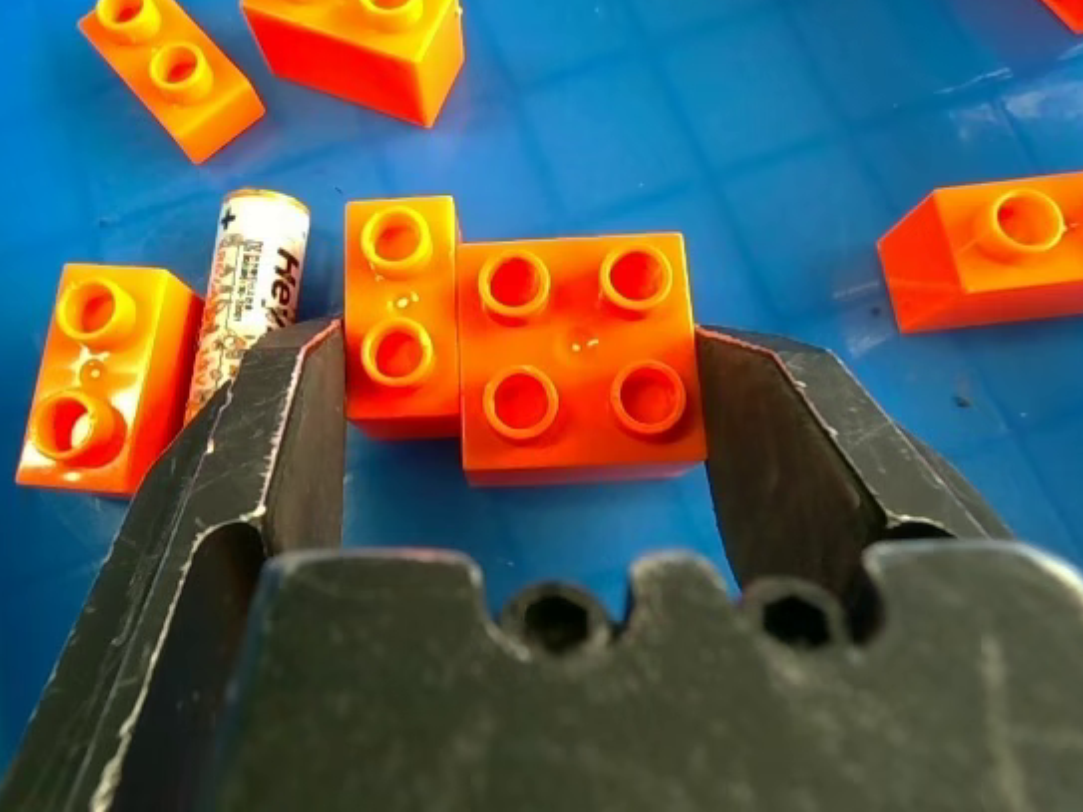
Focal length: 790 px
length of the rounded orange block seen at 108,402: 3.0 centimetres
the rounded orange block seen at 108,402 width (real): 1.9 centimetres
